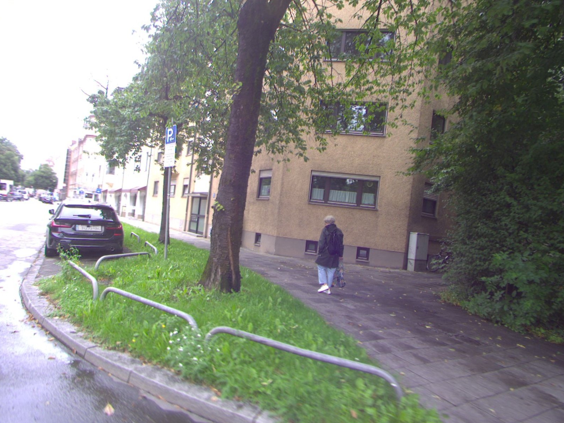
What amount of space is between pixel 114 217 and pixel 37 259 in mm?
1962

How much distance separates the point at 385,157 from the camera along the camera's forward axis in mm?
13593

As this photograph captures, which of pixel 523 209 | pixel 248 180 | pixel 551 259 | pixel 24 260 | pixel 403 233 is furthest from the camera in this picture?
pixel 403 233

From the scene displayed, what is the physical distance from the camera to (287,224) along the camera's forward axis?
14137 mm

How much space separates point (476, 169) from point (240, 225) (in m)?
5.45

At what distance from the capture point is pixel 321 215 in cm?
1394

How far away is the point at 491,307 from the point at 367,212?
7172mm

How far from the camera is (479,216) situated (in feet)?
25.1

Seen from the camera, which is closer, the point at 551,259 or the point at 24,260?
the point at 551,259

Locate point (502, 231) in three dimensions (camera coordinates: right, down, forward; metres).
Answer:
(4.37, 0.39, 7.09)

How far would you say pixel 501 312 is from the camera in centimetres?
676

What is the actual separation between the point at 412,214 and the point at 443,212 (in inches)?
81.7

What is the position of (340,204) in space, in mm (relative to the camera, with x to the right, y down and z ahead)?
(2301, -241, 13855)

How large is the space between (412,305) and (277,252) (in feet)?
24.7

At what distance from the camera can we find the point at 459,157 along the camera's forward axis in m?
8.45

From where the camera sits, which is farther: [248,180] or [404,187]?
[404,187]

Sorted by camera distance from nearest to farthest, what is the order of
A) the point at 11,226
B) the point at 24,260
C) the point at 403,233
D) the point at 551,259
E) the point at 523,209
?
the point at 551,259 → the point at 523,209 → the point at 24,260 → the point at 403,233 → the point at 11,226

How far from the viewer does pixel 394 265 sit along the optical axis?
13.4 m

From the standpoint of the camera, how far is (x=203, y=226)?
2047cm

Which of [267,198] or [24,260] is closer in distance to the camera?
[24,260]

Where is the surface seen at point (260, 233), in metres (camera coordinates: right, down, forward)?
(-0.94, 0.91, 15.12)

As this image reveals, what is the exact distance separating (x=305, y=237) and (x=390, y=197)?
11.8 feet

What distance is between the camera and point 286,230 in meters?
14.1
